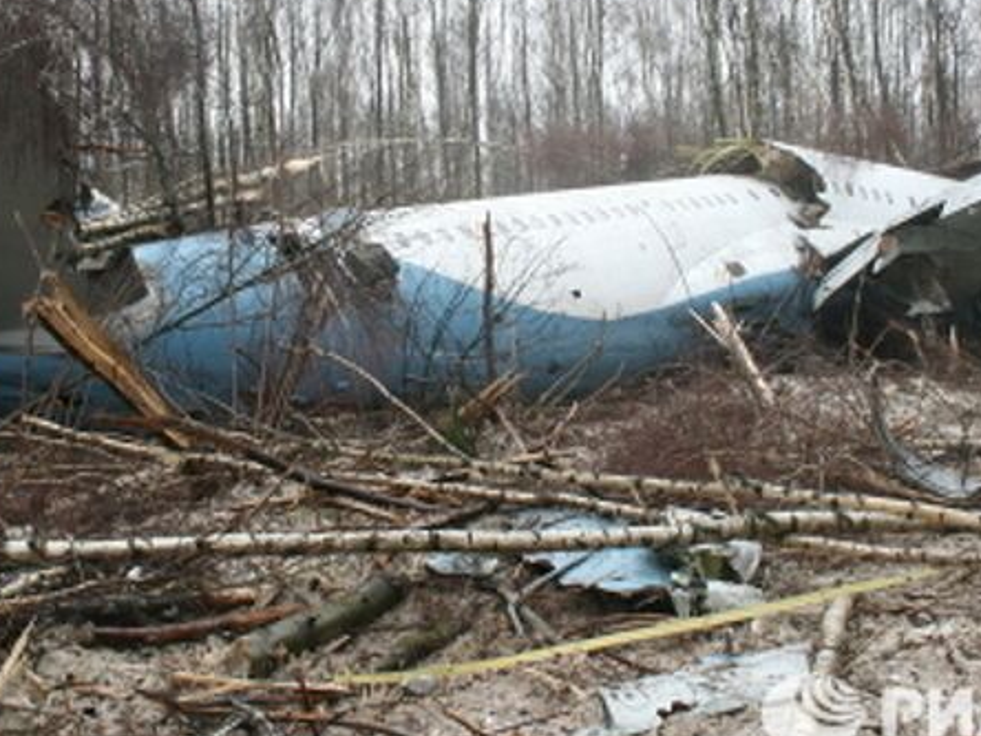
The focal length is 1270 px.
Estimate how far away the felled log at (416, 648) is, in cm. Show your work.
Endpoints: (377, 671), (462, 619)
Actual size: about 40.6 cm
Size in pixels = sqrt((462 - 377)^2 + (671 - 619)^2) = 100 px
Depth = focal length * actual size / size in pixels = 1270 * 40.6 / 100 = 515.6 cm
